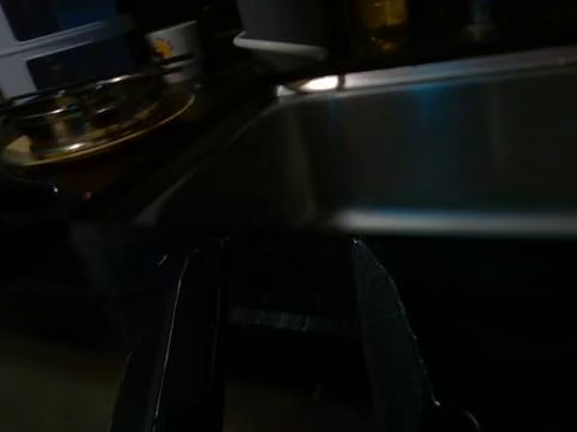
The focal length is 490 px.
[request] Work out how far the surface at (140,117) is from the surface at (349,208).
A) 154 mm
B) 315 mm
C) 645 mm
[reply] B)
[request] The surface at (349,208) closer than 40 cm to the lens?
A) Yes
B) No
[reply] B)
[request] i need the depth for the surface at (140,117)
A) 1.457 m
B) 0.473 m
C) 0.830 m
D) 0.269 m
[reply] B)
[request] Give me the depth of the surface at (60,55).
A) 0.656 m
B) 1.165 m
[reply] A)
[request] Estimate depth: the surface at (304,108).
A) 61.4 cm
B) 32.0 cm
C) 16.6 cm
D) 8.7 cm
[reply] A)
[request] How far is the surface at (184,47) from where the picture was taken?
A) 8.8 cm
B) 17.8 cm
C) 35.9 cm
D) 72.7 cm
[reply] D)
